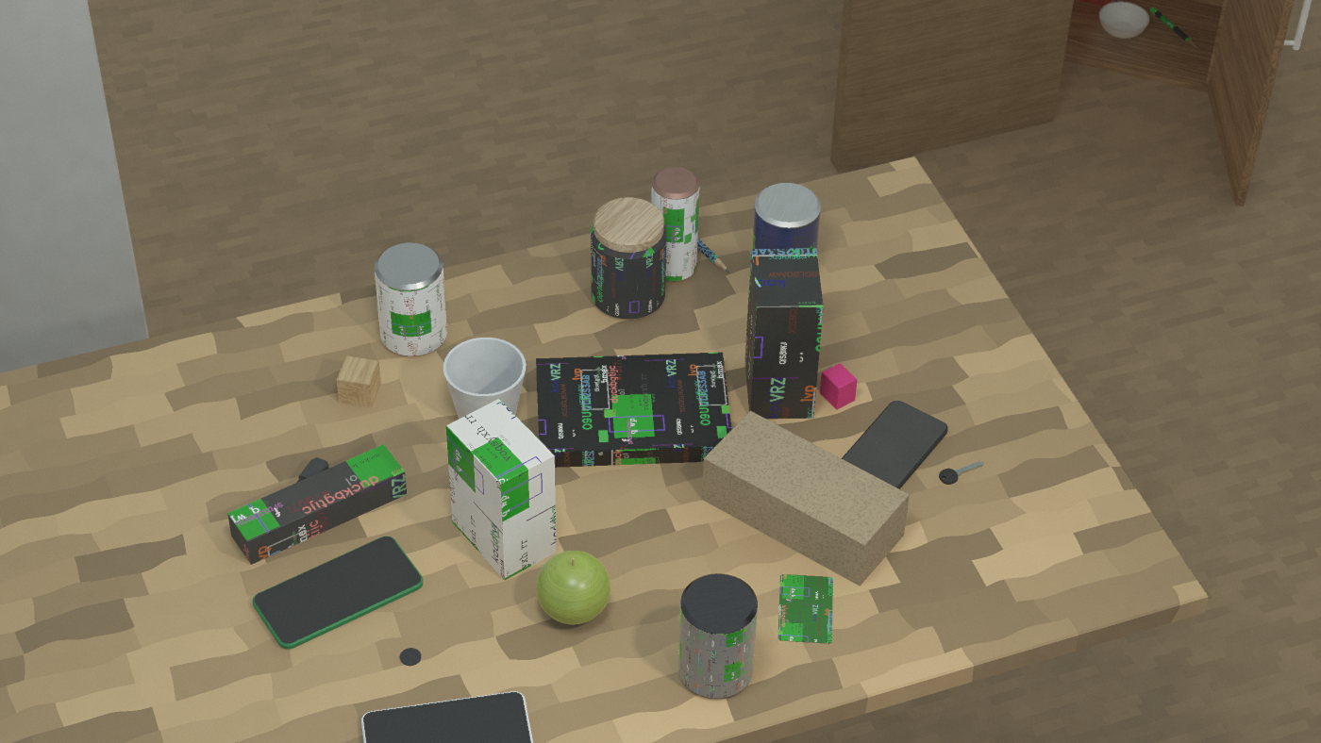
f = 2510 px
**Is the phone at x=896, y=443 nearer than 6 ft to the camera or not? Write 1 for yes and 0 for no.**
0

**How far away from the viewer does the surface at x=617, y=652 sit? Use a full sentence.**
The distance between the lens and the surface at x=617, y=652 is 8.2 ft.

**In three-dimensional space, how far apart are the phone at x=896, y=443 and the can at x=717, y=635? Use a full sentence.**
Measured point to point, the phone at x=896, y=443 and the can at x=717, y=635 are 1.3 ft apart.

